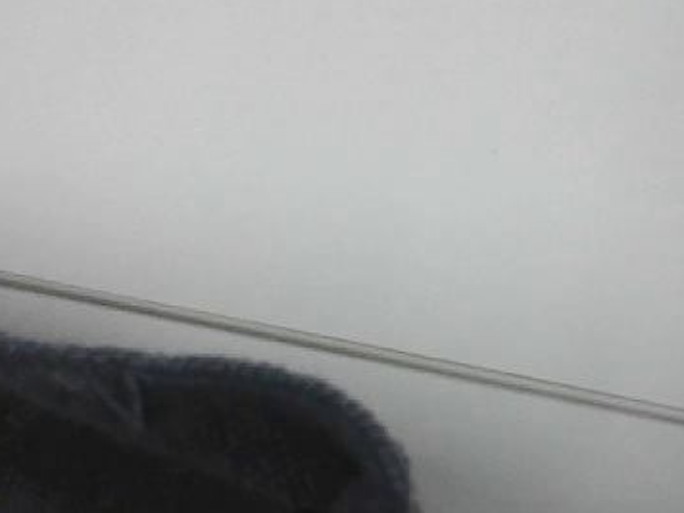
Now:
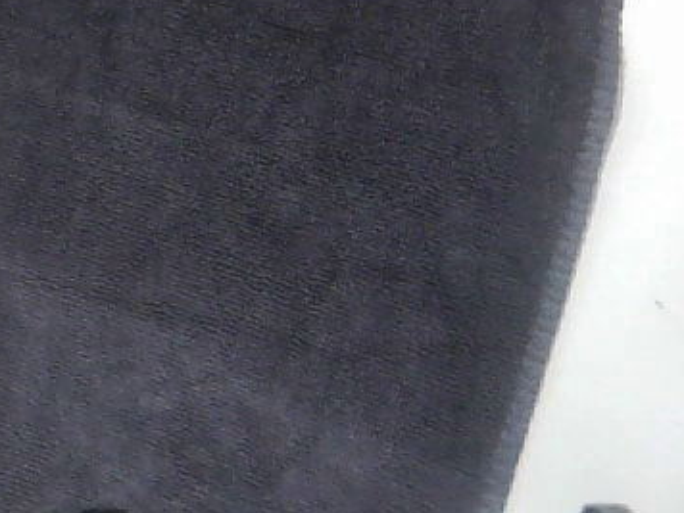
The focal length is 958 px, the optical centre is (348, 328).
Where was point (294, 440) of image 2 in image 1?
out of view
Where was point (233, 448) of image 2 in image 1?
out of view
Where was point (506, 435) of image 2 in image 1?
out of view
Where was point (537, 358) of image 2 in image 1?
out of view
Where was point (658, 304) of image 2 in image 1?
out of view
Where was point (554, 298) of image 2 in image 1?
out of view
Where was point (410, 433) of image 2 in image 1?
out of view
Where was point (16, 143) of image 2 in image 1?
out of view
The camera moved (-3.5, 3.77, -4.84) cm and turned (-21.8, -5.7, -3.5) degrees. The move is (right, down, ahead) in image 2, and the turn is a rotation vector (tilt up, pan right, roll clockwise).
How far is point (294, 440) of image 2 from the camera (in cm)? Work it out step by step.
Match in image 1: out of view, so can't triangulate
Estimated depth ≈ 22.5 cm
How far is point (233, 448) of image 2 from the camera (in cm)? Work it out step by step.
Match in image 1: out of view, so can't triangulate
Estimated depth ≈ 22.8 cm
